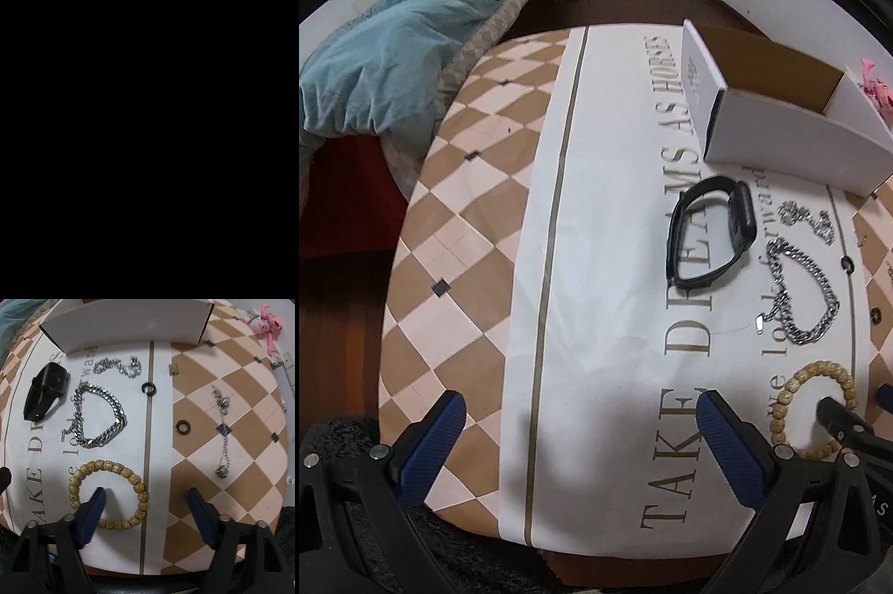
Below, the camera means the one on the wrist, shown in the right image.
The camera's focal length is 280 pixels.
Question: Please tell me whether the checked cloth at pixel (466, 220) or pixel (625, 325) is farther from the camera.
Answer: the checked cloth at pixel (466, 220)

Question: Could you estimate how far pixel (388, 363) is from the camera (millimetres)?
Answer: about 176mm

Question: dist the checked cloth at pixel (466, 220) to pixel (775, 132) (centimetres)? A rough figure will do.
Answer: about 23cm

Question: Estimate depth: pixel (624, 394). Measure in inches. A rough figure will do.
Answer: about 6in

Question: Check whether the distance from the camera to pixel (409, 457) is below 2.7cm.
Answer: no

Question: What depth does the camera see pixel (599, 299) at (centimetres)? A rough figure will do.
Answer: about 17cm

